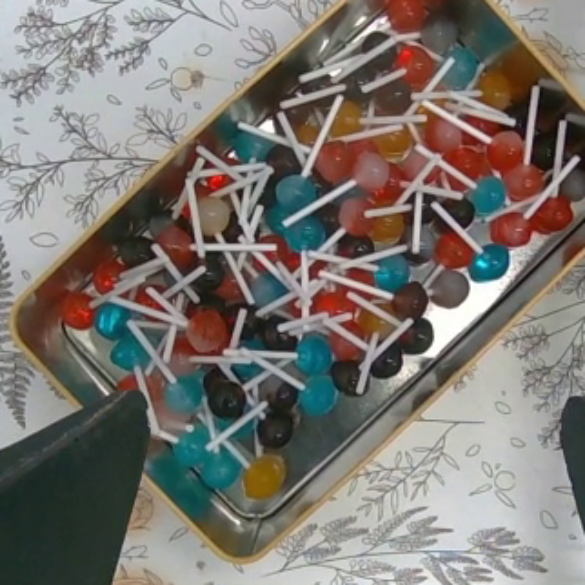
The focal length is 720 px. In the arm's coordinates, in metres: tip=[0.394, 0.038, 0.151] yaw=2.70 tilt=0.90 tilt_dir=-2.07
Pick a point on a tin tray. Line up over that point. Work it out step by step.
Tin tray: at (327, 449)
Where the gripper would land: (336, 380)
Gap right in the picture ≈ -0.002 m
Gap up in the picture ≈ -0.028 m
Picture right, in the arm's axes = (cos(yaw), sin(yaw)) = (cos(2.70), sin(2.70)) = (-0.904, 0.427)
Picture up, in the arm's axes = (-sin(yaw), cos(yaw)) = (-0.427, -0.904)
Move = gap right × picture right + gap up × picture up = -0.002 × (-0.904, 0.427) + (-0.028) × (-0.427, -0.904) = (0.014, 0.024) m
Target = tip + move = (0.394, 0.038) + (0.014, 0.024) = (0.408, 0.062) m
Distance to move = √(0.014² + 0.024²) = 0.028 m
Lined up before the move (within 0.02 m)? 0.028 ≥ 0.02, so no
